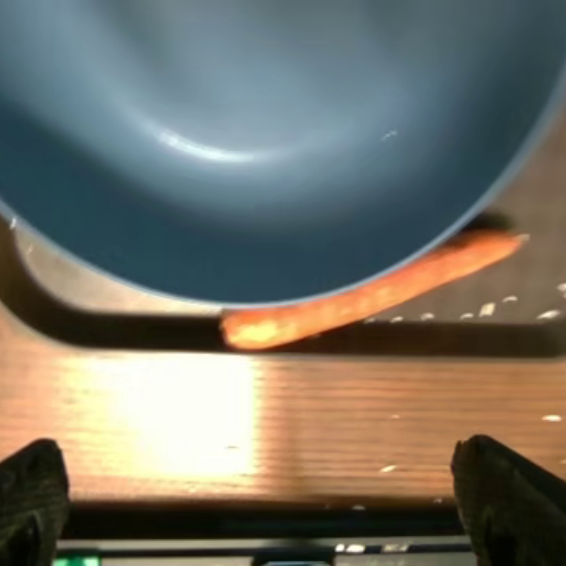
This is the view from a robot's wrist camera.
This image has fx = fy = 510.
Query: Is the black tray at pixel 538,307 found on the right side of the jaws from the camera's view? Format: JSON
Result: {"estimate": true}
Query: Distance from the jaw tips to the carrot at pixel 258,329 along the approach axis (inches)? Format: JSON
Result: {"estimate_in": 4.1}
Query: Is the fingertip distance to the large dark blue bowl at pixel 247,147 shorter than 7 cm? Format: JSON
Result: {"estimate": false}
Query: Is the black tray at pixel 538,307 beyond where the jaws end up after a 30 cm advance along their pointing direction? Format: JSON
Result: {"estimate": false}
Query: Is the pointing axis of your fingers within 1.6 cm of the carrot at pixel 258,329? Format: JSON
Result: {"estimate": false}
